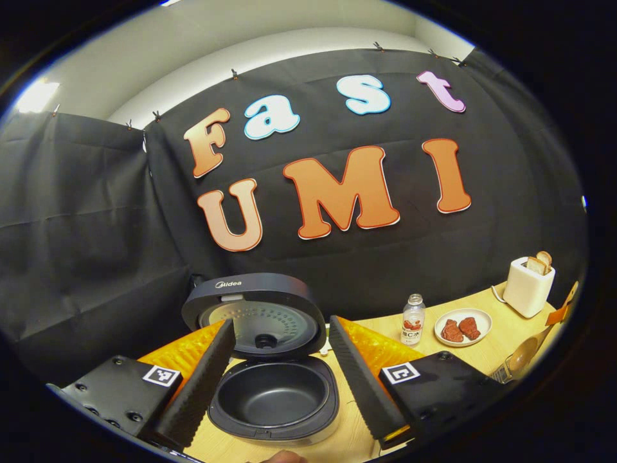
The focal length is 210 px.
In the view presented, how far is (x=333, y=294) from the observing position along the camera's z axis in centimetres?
76.3

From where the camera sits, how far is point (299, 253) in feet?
2.499

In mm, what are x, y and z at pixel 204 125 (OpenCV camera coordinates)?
(-472, -583, 768)

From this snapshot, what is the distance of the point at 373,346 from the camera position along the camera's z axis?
98 millimetres

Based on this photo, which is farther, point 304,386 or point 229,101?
point 229,101

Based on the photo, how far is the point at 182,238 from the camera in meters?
0.913

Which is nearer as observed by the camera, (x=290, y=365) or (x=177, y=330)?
(x=290, y=365)

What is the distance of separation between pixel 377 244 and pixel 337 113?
0.556m

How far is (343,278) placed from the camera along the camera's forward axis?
2.434 ft

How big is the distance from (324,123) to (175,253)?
96.1cm

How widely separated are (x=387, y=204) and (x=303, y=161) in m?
0.329

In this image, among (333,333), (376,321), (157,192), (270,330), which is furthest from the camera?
(157,192)

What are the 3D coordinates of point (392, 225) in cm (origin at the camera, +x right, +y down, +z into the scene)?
(28.8, -2.4, 66.4)

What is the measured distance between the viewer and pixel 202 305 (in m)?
0.247

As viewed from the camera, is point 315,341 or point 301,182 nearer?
point 315,341

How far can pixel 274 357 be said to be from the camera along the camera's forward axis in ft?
1.153

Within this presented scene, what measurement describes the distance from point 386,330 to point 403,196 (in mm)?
518

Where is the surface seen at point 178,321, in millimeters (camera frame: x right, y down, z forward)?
(-595, 489, 745)

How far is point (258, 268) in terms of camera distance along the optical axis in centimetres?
82.0

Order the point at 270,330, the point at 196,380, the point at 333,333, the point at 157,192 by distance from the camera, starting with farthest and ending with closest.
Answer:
the point at 157,192 → the point at 270,330 → the point at 333,333 → the point at 196,380

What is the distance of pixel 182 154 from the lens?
2.656ft

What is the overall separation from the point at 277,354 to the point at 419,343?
42.6cm

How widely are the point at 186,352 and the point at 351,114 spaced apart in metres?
0.824
